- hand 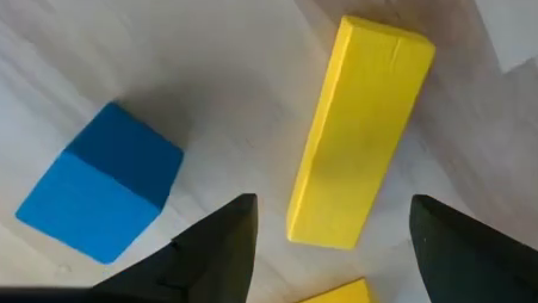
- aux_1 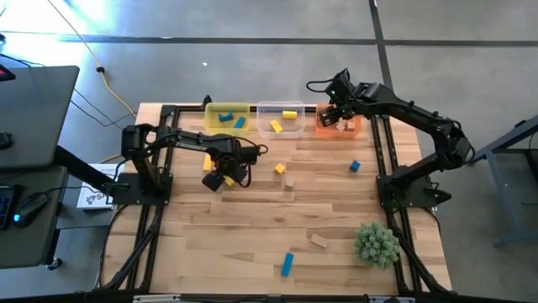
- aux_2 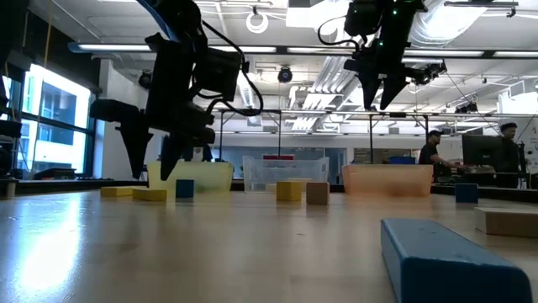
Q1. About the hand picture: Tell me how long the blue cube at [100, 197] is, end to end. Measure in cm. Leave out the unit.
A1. 4.1

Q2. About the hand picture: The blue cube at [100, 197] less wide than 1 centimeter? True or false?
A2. false

